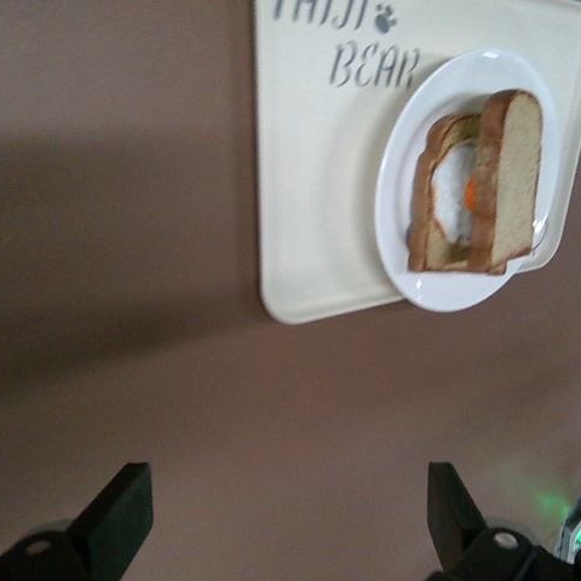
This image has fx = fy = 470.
| sideways alignment to the bread at pixel (504, 133) | 146 millimeters to the right |
| sideways alignment to the plate at pixel (460, 85) | 128 millimeters to the right |
| the bread at pixel (504, 133) approach depth from fingertips | 199 millimeters |
